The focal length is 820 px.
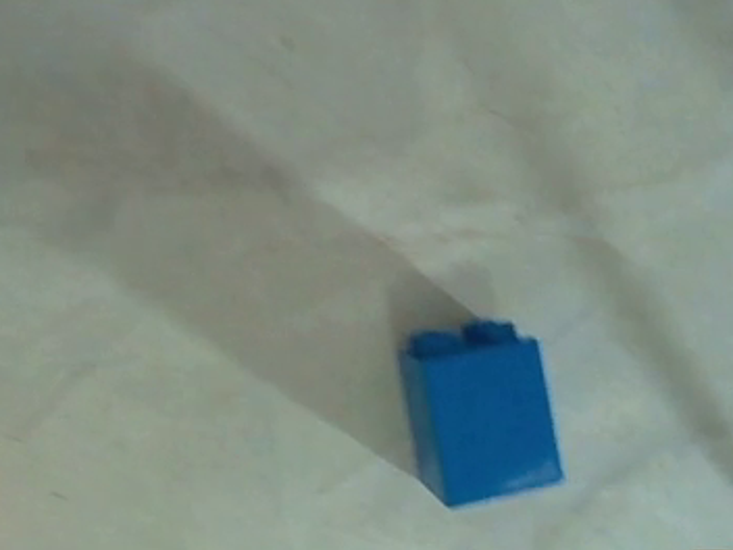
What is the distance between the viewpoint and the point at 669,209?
0.252 meters

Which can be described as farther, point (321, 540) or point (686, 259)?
point (686, 259)

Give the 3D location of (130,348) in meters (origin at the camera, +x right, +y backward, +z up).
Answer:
(-0.066, -0.224, -0.020)

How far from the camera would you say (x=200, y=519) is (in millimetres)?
226

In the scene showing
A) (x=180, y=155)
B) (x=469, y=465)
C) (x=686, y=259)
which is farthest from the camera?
(x=686, y=259)

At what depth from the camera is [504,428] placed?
0.208 metres

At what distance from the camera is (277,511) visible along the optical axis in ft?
0.753

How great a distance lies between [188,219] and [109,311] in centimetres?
3.3

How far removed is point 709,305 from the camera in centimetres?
25.3

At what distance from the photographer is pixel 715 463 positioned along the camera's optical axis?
252 millimetres

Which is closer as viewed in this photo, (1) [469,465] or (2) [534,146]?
(1) [469,465]

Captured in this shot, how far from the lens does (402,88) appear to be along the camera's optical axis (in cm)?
23.9

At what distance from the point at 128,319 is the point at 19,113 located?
0.209 feet

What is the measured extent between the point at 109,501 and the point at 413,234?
0.114 meters

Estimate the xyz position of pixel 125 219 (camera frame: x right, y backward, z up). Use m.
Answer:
(-0.067, -0.224, 0.015)

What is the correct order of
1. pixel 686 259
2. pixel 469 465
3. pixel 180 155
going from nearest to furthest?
pixel 469 465
pixel 180 155
pixel 686 259

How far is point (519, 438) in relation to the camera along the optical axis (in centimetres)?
20.8

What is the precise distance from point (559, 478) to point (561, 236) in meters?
0.073

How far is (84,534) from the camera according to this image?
220 mm

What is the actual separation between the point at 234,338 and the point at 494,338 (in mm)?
72

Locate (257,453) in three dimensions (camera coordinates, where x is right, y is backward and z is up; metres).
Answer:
(-0.031, -0.229, -0.050)

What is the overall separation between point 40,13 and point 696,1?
0.194 meters
